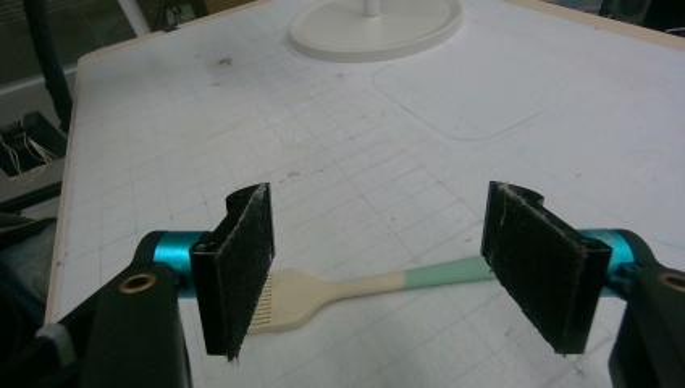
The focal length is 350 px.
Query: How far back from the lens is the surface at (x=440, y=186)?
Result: 22.6 cm.
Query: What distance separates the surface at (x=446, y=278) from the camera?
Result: 17.7 cm.
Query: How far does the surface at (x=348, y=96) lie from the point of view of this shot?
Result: 32.0 cm.
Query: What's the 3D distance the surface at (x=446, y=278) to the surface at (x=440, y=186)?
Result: 6.9 cm.
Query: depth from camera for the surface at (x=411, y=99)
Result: 30.3 cm.
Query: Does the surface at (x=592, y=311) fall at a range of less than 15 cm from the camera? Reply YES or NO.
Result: YES.
